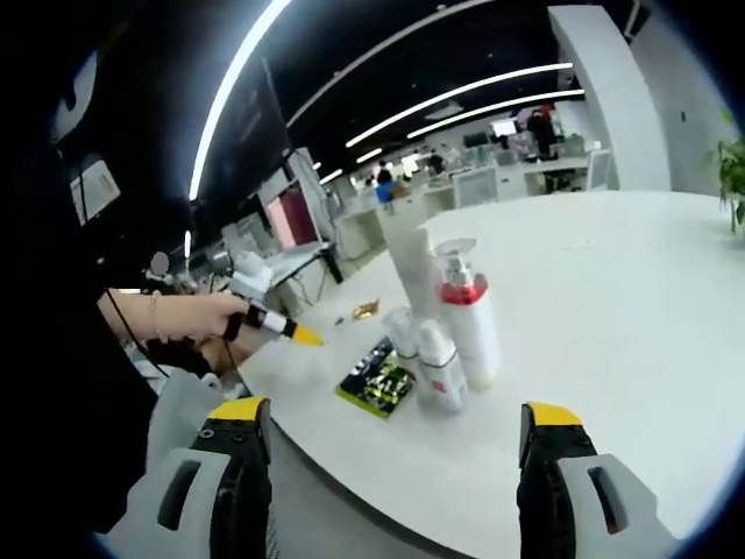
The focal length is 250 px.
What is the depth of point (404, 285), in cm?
26.1
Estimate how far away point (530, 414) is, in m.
0.087
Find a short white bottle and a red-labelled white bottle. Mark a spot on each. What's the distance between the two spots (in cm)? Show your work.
Short white bottle: pixel (440, 367), depth ≈ 20.7 cm
Red-labelled white bottle: pixel (463, 288), depth ≈ 20.8 cm
Gap across the image ≈ 7.3 cm
Depth gap = 20.8 - 20.7 = 0.1 cm
Distance = sqrt(gap across the image^2 + depth gap^2) = sqrt(7.3^2 + 0.1^2) = 7.3 cm
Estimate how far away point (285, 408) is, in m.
0.346
